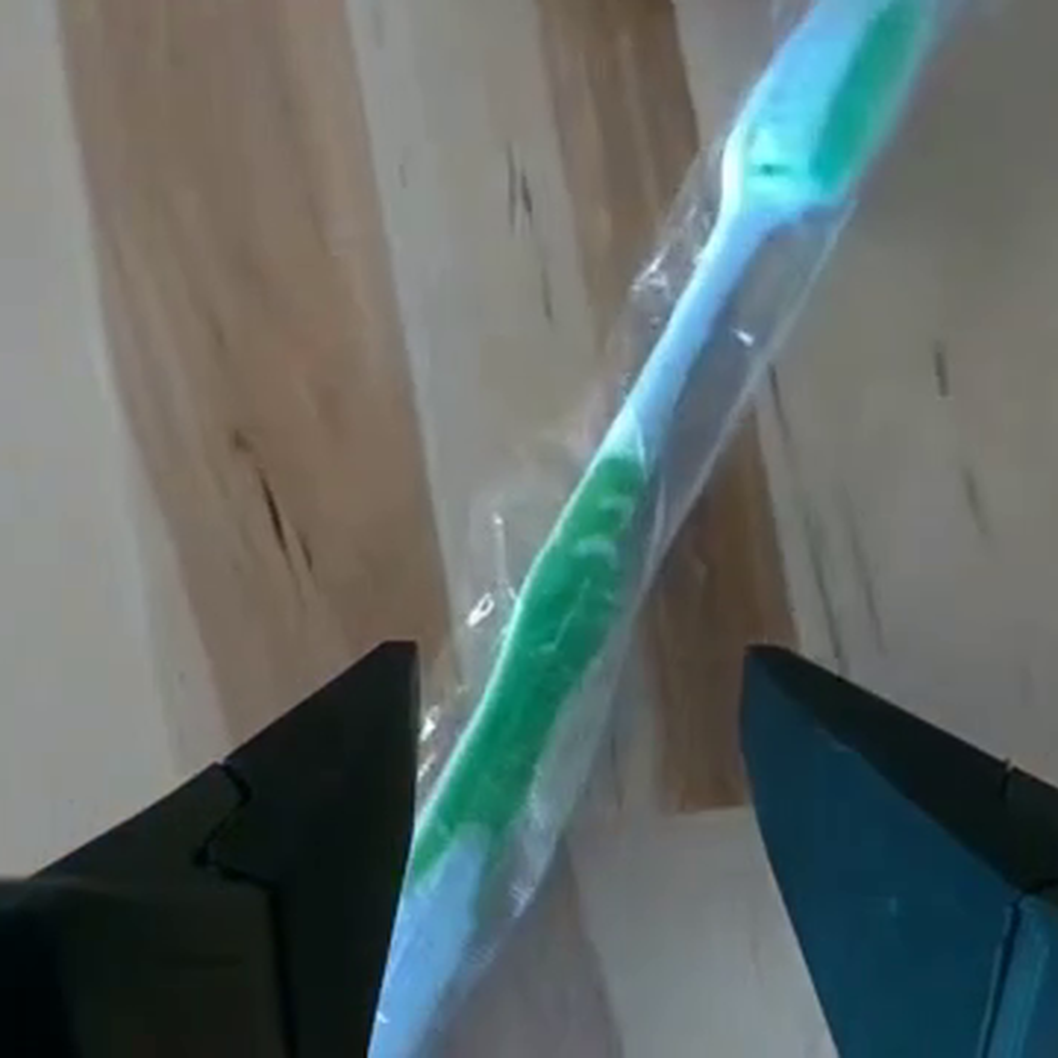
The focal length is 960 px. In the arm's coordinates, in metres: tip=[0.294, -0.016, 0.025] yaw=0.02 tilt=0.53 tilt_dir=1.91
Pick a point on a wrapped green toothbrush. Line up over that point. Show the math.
Wrapped green toothbrush: at (639, 504)
Spot straight below the gripper: (590, 700)
Offset right in the image ~ 0.006 m
Offset up in the image ~ 0.025 m
Image right, in the arm's axes = (cos(yaw), sin(yaw)) = (cos(0.02), sin(0.02)) = (1.000, 0.020)
Image up, in the arm's axes = (-sin(yaw), cos(yaw)) = (-0.020, 1.000)
Move = offset right * image right + offset up * image up = 0.006 * (1.000, 0.020) + 0.025 * (-0.020, 1.000) = (0.005, 0.025) m
Goal = tip + move = (0.294, -0.016) + (0.005, 0.025) = (0.299, 0.009) m
Distance to move = sqrt(0.005**2 + 0.025**2) = 0.025 m
Lined up before the move (within 0.02 m)? 0.025 >= 0.02, so no
